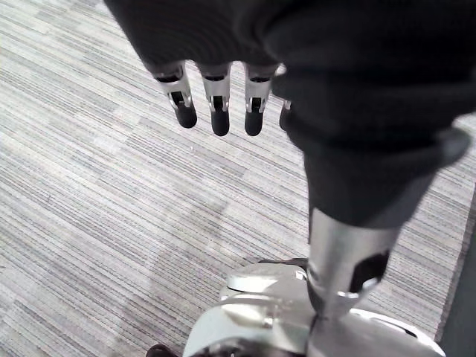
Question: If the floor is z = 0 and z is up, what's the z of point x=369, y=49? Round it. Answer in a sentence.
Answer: Its height is 21 inches.

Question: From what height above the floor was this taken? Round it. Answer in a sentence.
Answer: The camera is at 23 inches.

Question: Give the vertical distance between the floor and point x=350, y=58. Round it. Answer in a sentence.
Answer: Its height is 21 inches.

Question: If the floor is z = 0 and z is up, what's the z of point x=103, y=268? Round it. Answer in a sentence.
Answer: Its height is 0 inches.

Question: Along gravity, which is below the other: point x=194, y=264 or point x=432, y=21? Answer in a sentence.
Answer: It's point x=194, y=264.

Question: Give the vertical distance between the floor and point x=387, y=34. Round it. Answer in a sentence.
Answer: It's 21 inches up.

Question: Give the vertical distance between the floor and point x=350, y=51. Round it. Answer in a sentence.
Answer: It's 21 inches up.

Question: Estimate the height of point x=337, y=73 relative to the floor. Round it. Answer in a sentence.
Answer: Its height is 21 inches.

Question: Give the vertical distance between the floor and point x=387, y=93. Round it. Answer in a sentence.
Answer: Its height is 21 inches.

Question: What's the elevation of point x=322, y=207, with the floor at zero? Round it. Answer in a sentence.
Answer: It's 20 inches up.

